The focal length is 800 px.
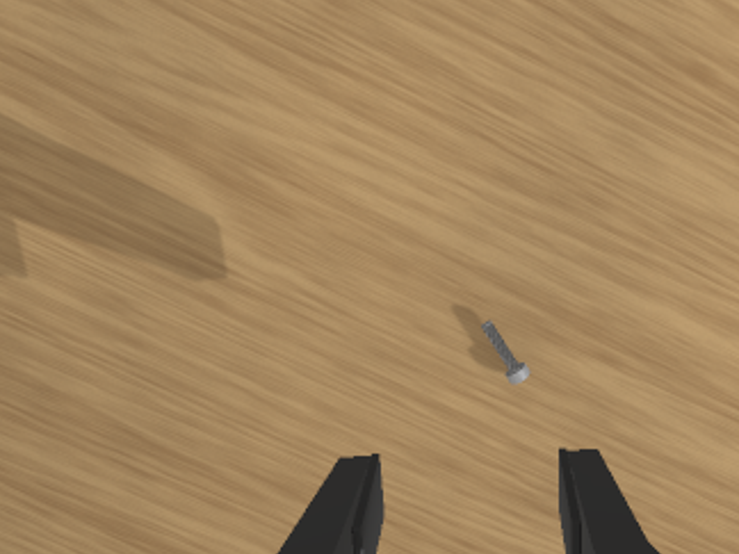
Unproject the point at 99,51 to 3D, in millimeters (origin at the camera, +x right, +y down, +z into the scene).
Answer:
(-59, -50, 193)

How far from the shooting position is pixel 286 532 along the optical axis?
22.0cm

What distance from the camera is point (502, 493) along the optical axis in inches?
8.11

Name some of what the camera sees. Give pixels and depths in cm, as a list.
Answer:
- bolt (507, 356): 19.1 cm

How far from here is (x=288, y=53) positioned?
18.5cm

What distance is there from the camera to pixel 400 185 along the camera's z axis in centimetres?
18.8

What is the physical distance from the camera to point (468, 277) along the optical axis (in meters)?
0.191

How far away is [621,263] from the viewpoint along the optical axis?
0.184m

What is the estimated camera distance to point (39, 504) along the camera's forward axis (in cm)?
23.1

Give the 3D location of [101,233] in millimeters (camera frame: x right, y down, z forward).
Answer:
(-63, -10, 205)

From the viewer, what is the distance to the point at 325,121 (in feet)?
0.616
